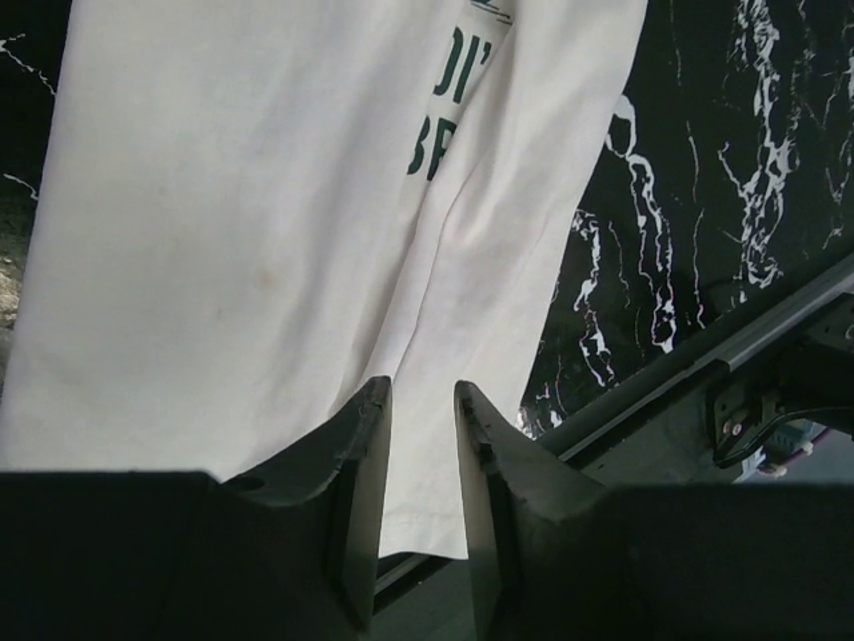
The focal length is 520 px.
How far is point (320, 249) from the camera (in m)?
0.23
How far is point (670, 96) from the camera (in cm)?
31.0
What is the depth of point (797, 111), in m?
0.37
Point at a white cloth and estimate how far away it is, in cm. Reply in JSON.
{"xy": [242, 257], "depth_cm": 21.6}
